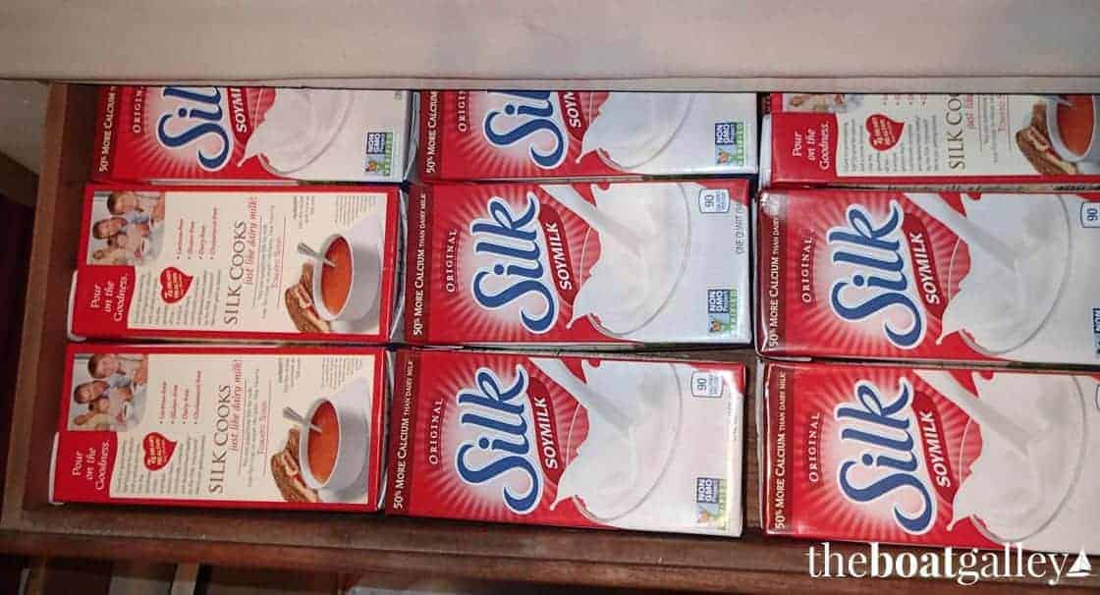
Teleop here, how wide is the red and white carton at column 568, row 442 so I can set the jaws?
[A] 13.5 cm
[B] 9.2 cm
B
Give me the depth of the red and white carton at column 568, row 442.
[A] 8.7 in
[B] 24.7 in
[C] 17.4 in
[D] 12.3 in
B
